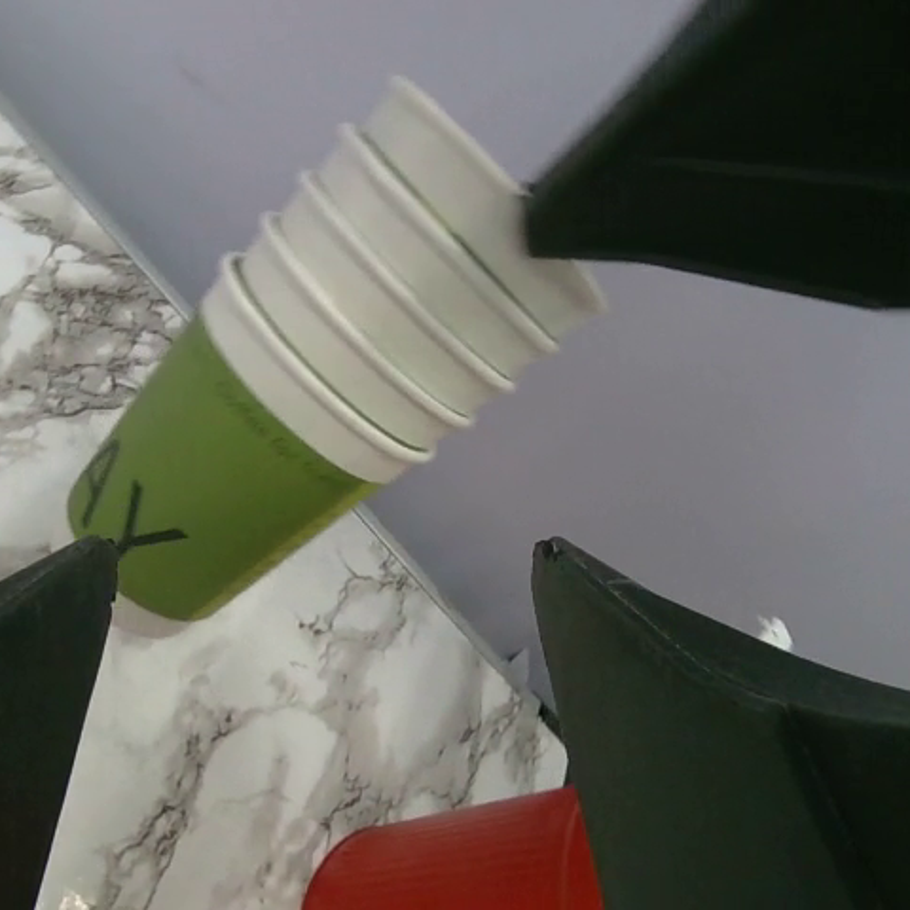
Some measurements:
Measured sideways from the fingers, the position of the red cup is 6.0 cm right.
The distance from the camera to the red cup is 24.8 cm.
